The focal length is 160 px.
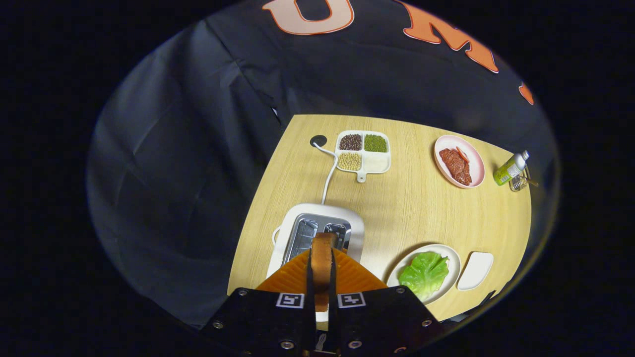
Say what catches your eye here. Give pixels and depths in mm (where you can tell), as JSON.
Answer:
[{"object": "bread slice", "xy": [322, 260], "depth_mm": 108}, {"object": "plate", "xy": [452, 256]}]

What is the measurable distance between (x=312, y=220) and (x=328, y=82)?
2.123 ft

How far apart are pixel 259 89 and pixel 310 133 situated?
0.42 meters

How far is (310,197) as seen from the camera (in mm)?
423

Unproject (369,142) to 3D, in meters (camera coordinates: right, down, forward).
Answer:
(0.141, -0.147, 0.460)

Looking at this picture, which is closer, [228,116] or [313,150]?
[313,150]

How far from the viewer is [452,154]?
37.1cm

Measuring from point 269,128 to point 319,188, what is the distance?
604 millimetres

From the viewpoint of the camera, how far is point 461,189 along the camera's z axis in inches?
13.70

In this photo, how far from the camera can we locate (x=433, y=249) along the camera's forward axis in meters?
0.28

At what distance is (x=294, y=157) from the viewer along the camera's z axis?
0.50m

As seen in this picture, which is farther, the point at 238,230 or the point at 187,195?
the point at 238,230

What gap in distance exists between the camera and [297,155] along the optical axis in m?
0.50

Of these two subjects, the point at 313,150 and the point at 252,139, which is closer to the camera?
the point at 313,150

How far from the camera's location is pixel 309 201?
0.42 metres

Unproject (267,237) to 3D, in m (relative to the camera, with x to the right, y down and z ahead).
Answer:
(-0.143, 0.156, 0.389)

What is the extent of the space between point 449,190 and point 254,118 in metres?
0.90

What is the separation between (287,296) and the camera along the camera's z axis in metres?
0.06
